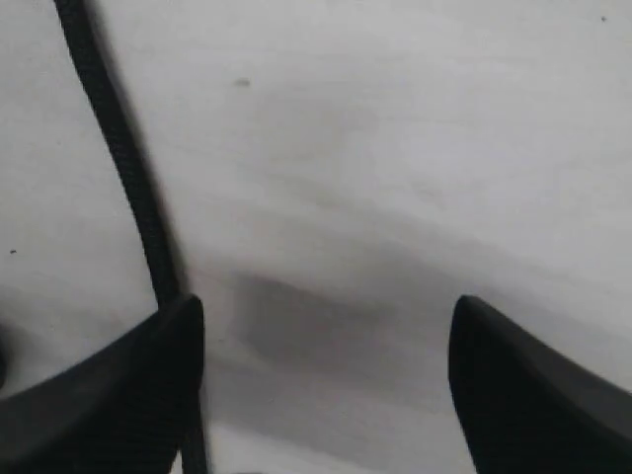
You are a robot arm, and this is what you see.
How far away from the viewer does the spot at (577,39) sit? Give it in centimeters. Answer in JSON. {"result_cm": 13.4}
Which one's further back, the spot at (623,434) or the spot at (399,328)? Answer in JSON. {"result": "spot at (399,328)"}
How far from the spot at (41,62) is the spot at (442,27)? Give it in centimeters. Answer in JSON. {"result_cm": 11.2}
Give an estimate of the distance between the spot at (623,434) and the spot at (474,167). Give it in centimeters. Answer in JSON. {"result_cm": 9.0}
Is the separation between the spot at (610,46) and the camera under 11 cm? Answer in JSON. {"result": false}
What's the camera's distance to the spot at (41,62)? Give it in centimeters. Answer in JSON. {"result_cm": 13.8}
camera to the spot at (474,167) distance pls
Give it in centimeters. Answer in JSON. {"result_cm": 14.1}
